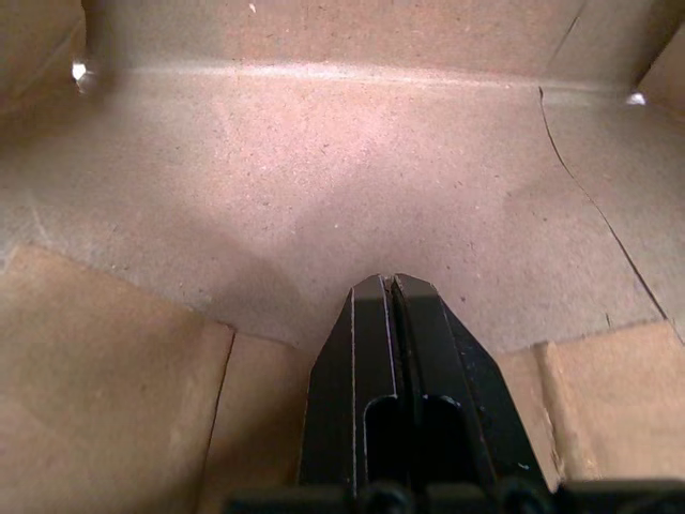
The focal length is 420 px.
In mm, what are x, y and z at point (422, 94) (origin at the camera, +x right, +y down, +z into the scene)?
(30, -58, 150)

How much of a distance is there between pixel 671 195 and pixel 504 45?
7.5 centimetres

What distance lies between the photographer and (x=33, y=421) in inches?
2.85

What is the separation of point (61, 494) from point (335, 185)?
9.2cm

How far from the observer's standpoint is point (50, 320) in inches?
3.33

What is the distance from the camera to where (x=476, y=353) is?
0.069 metres

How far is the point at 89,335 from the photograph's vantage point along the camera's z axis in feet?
0.275

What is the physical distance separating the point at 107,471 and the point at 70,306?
3.5cm

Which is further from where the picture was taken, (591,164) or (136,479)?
(591,164)

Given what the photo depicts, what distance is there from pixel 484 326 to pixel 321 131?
0.254 ft

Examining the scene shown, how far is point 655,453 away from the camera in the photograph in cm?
8.4

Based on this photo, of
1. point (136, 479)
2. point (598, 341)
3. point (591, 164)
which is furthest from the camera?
point (591, 164)

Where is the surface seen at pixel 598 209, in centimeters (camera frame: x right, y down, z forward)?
(8.0, -1.5, 12.9)

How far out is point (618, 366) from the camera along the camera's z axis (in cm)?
9.6

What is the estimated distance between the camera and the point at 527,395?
0.091 m

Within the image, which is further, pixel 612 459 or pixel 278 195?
pixel 278 195

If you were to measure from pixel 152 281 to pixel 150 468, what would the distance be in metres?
0.040

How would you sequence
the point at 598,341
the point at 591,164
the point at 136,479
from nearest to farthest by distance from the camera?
1. the point at 136,479
2. the point at 598,341
3. the point at 591,164

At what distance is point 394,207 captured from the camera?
4.77 inches

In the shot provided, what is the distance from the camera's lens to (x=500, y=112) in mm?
151

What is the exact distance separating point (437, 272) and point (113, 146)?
9.7cm

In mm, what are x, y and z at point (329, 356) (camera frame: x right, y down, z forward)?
(-1, 16, 69)

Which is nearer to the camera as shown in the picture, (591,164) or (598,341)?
(598,341)
